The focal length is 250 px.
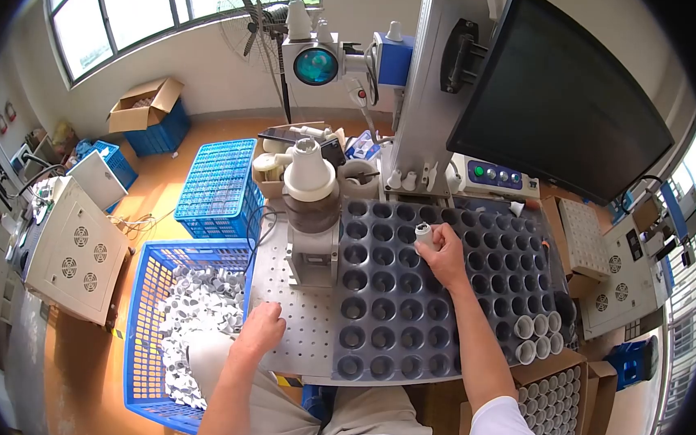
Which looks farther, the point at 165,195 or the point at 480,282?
the point at 165,195

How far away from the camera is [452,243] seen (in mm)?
425

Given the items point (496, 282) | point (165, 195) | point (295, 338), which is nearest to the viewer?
point (295, 338)

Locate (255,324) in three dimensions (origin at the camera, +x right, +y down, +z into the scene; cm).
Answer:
(-14.5, 16.6, 34.6)

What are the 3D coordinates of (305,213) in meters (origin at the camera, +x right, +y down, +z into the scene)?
(-0.055, -0.005, 0.322)

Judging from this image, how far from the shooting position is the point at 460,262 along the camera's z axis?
418 millimetres

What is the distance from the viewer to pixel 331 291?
19.39 inches

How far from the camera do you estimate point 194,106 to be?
74.26 inches

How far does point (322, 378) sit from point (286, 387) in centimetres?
78.9

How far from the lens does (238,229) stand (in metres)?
1.25

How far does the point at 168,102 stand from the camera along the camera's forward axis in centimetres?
159.8

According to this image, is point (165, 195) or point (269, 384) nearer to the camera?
point (269, 384)

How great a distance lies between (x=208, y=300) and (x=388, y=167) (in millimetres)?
1028

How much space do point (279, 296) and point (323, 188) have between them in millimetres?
285

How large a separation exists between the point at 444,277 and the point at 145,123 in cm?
231.4

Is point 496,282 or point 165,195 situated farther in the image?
point 165,195

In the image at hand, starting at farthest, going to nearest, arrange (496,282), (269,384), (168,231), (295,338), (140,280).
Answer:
(168,231)
(140,280)
(496,282)
(295,338)
(269,384)

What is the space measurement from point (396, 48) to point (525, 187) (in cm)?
60.0

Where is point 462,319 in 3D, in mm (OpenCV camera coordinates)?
(208, 180, 387)

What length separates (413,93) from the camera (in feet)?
1.34

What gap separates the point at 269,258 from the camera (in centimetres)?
51.8

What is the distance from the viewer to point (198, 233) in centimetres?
131.1

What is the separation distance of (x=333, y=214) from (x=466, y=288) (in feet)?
0.90
